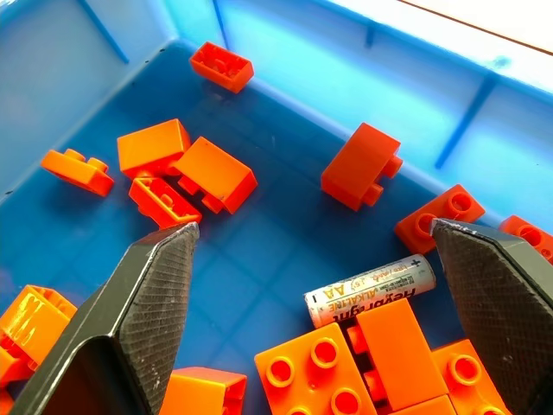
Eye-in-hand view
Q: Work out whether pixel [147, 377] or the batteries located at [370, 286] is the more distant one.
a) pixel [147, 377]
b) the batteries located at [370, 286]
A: b
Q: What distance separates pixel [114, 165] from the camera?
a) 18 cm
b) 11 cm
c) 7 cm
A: a
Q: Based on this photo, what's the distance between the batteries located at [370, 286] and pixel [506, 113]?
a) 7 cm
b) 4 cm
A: a
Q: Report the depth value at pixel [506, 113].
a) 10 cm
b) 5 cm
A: a
